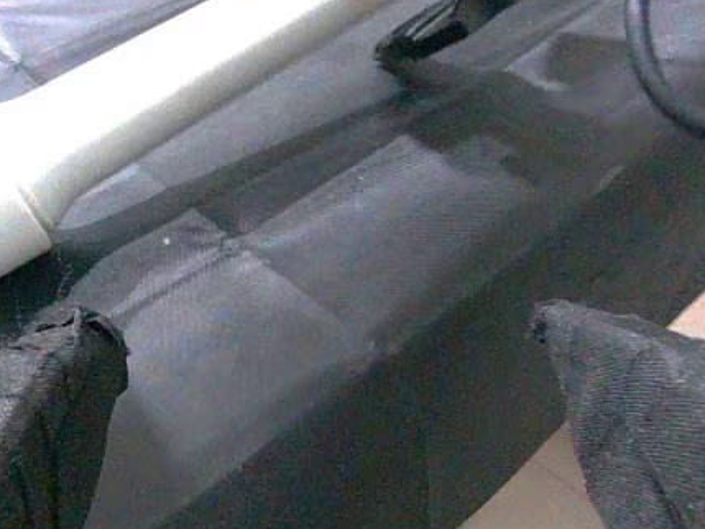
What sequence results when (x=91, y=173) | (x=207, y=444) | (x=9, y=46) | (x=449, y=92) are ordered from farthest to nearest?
(x=9, y=46) > (x=449, y=92) > (x=91, y=173) > (x=207, y=444)

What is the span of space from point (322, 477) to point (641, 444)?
127 millimetres

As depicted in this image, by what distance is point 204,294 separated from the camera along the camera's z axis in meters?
0.217

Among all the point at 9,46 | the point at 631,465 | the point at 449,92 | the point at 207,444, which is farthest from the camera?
the point at 9,46

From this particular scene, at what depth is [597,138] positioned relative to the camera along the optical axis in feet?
0.860

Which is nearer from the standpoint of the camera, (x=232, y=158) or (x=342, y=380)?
(x=342, y=380)

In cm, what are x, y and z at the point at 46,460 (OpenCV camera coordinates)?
(-3.4, 2.2, 7.1)

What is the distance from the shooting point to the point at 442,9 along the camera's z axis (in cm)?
30.5

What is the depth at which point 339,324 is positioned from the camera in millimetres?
204

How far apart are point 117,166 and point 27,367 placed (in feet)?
0.588

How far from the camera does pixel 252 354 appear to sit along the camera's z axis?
198 mm

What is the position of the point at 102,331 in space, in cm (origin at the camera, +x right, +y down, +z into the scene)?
(-3.5, 1.0, 9.2)

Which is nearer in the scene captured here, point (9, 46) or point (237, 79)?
point (237, 79)

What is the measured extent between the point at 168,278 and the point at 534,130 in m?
0.152

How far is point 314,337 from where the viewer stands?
0.659 ft

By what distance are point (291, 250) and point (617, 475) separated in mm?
157

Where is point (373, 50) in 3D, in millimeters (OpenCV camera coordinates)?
(10, -102, 323)

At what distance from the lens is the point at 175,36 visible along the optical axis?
0.241 m

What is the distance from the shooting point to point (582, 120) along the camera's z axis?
0.271 m

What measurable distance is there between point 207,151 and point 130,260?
2.62 inches

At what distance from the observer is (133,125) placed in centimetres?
23.4

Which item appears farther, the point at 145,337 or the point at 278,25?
the point at 278,25
